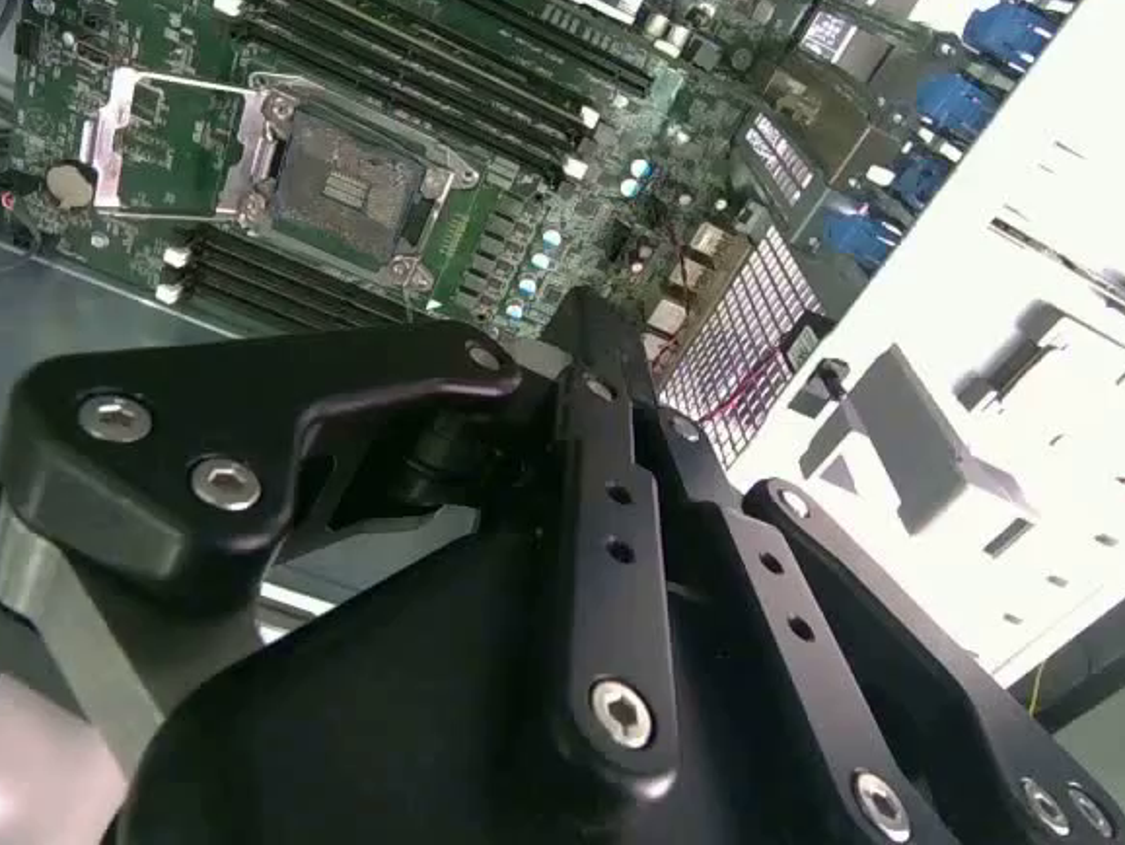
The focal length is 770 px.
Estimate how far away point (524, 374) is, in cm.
12.8
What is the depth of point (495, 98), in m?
0.32
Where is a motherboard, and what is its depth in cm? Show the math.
Location: (298, 119)
Endpoints: (16, 133), (736, 133)
Size in pixels = 736 - 16 = 720 px
Real size ≈ 31.4 cm
Distance from the camera = focal length · real size / size in pixels = 770 · 31.4 / 720 = 33.6 cm
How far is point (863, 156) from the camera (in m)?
0.22
